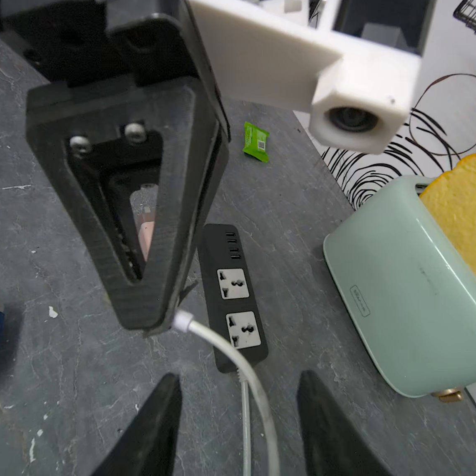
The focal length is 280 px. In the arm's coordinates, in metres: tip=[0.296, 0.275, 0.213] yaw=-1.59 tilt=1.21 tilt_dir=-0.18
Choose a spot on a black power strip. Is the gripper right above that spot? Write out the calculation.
Black power strip: pixel (235, 321)
Where the gripper would land: (149, 442)
Error right in the picture ≈ 0.064 m
Error up in the picture ≈ 0.098 m
Picture right, in the arm's axes = (cos(yaw), sin(yaw)) = (cos(-1.59), sin(-1.59)) = (-0.019, -1.000)
Picture up, in the arm's axes = (-sin(yaw), cos(yaw)) = (1.000, -0.019)
Move = error right × picture right + error up × picture up = 0.064 × (-0.019, -1.000) + 0.098 × (1.000, -0.019) = (0.097, -0.066) m
Target = tip + move = (0.296, 0.275) + (0.097, -0.066) = (0.393, 0.209) m
Distance to move = √(0.097² + (-0.066)²) = 0.117 m
Lined up (within 0.02 m)? 0.117 ≥ 0.02, so no
